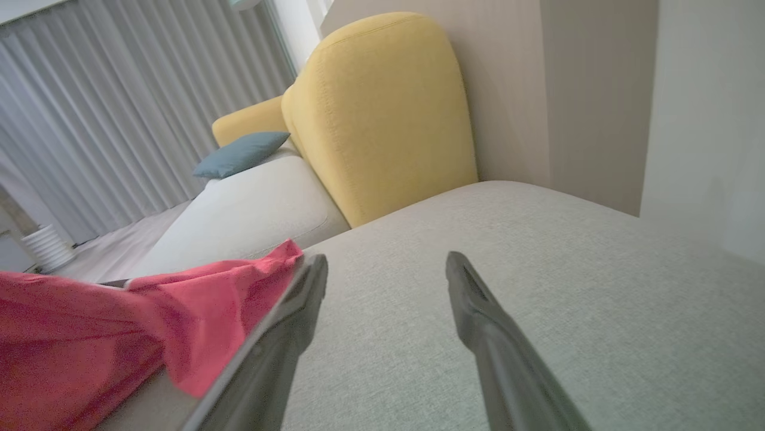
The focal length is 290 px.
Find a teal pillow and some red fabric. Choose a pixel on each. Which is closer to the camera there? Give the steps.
Teal pillow: pixel (240, 156), depth ≈ 157.6 cm
Red fabric: pixel (91, 336), depth ≈ 24.4 cm
Depths: 24.4 < 157.6
Answer: red fabric
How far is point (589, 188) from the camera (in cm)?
55.1
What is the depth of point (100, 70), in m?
2.734
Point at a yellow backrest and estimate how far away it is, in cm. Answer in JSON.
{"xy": [375, 103], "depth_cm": 53.3}
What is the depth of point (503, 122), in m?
0.561
